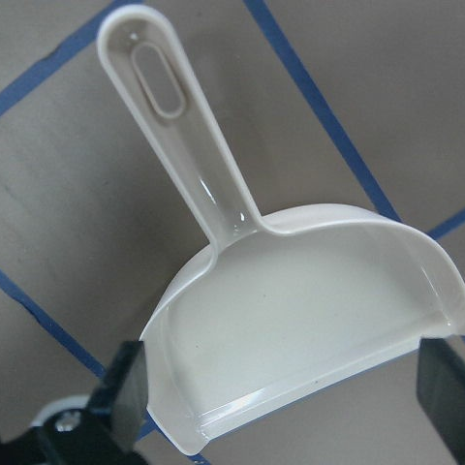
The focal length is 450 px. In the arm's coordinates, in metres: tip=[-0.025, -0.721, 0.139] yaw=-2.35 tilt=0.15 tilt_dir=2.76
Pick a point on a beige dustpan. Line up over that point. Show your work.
Beige dustpan: at (298, 311)
Spot straight below the gripper: (257, 211)
Offset right in the image ≈ 0.030 m
Offset up in the image ≈ -0.077 m
Image right, in the arm's axes = (cos(yaw), sin(yaw)) = (cos(-2.35), sin(-2.35)) = (-0.703, -0.711)
Image up, in the arm's axes = (-sin(yaw), cos(yaw)) = (0.711, -0.703)
Move = offset right · image right + offset up · image up = 0.030 · (-0.703, -0.711) + (-0.077) · (0.711, -0.703) = (-0.076, 0.033) m
Goal = tip + move = (-0.025, -0.721) + (-0.076, 0.033) = (-0.101, -0.688) m
Distance to move = √((-0.076)² + 0.033²) = 0.083 m
Lined up before moving (within 0.02 m)? 0.083 ≥ 0.02, so no
